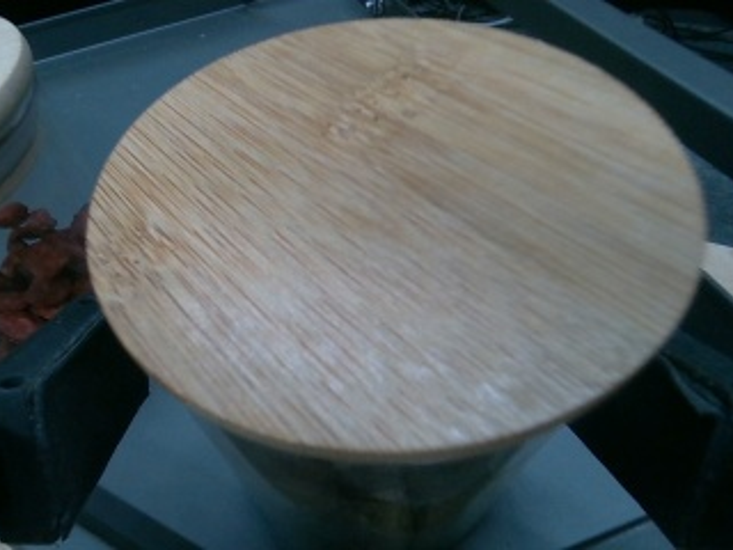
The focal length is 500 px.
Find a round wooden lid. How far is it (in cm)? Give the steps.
Location: (395, 237)
Opposite edges: (88, 240), (702, 240)
Span in pixels = 702 - 88 = 614 px
Physical span ≈ 6.2 cm
Depth = focal length × physical span / span in pixels = 500 × 6.2 / 614 = 5.0 cm
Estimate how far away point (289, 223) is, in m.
0.057
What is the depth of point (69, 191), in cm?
10.9
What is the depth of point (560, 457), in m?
0.112
